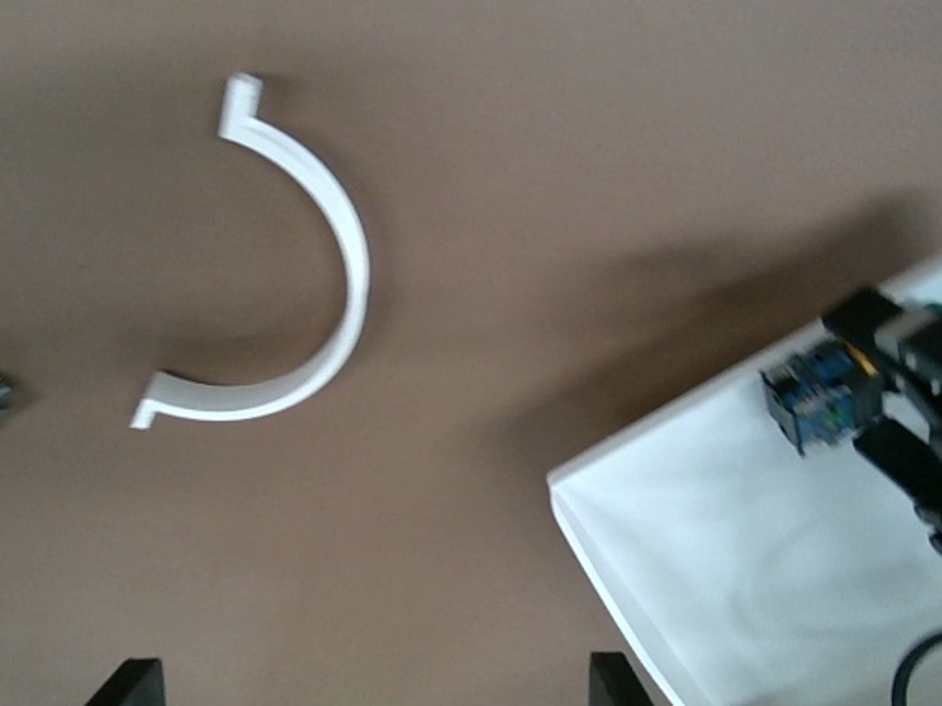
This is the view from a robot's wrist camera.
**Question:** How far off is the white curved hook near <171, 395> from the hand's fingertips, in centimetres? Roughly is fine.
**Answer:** Close to 26 cm.

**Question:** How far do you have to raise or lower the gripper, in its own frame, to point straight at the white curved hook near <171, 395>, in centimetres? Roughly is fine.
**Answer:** It's 4 cm up in the gripper's frame.

